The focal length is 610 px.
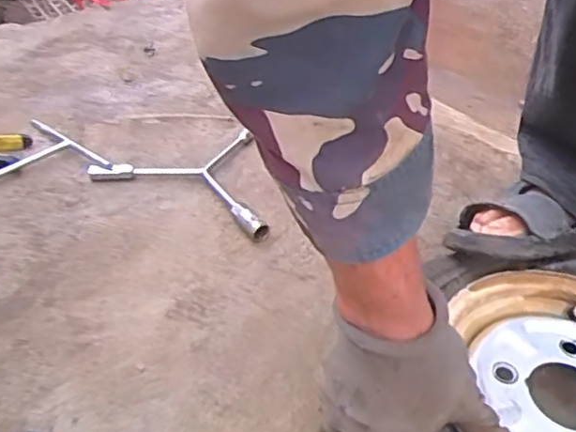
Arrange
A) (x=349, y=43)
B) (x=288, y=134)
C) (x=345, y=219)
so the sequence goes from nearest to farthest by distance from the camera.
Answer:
(x=349, y=43)
(x=288, y=134)
(x=345, y=219)

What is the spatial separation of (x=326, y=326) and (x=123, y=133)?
42.8 cm

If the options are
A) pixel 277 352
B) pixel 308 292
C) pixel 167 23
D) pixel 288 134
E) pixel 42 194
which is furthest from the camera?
pixel 167 23

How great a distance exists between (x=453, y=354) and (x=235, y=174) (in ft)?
1.449

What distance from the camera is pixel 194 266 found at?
64.5 cm

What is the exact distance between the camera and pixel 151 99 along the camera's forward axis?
922 mm

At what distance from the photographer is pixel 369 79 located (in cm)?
26.5

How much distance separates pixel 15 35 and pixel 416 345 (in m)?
0.971

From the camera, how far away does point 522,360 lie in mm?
509

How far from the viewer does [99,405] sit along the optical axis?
52.0 centimetres

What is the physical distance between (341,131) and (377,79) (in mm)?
28

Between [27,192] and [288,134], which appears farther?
[27,192]

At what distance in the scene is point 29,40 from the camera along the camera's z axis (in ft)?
3.453

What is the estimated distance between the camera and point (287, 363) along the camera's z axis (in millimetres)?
556

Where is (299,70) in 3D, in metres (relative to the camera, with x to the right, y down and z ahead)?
(0.005, -0.064, 0.265)

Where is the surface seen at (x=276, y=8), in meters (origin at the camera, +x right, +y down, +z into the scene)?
(-0.005, -0.083, 0.239)

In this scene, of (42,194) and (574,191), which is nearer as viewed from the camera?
(574,191)

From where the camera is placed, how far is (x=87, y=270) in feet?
2.073

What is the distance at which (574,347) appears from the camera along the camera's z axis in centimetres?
52.1

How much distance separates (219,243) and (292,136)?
0.402 meters

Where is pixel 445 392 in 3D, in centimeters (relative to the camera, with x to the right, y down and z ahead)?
(9.8, 10.9, 38.8)

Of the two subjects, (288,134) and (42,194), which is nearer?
(288,134)

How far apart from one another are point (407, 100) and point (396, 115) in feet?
0.034
